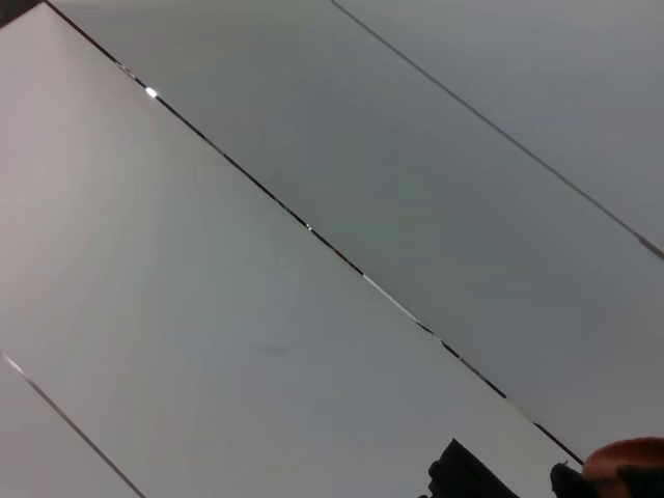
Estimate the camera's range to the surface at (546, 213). ~23.0 in
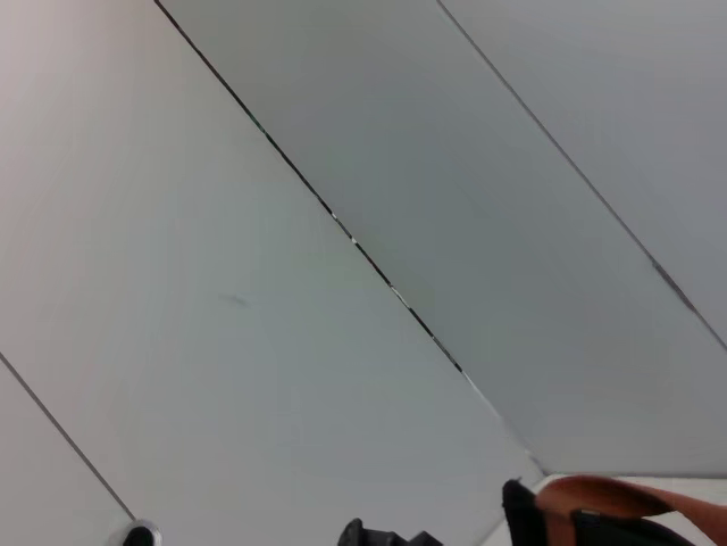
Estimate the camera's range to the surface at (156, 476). ~30.1 in
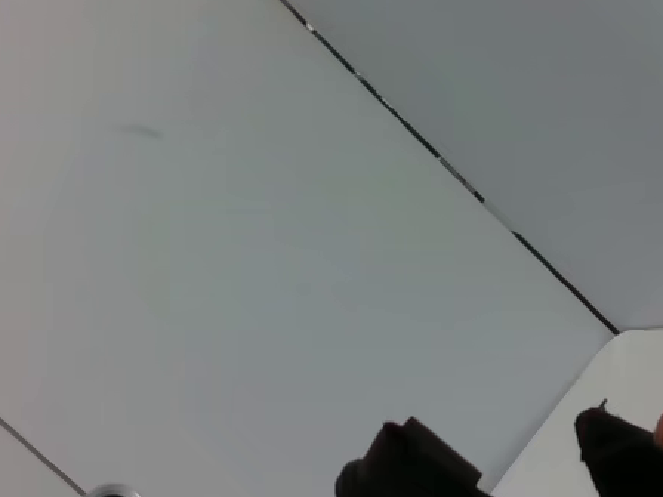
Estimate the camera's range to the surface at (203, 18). ~29.2 in
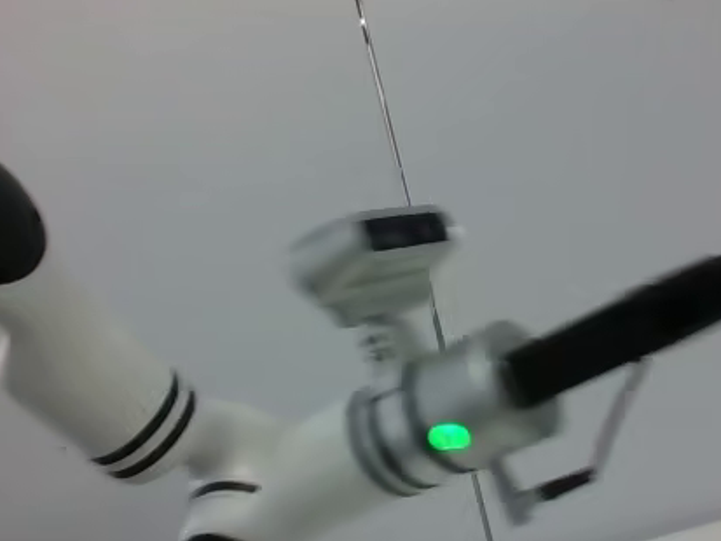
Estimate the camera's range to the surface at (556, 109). ~32.8 in
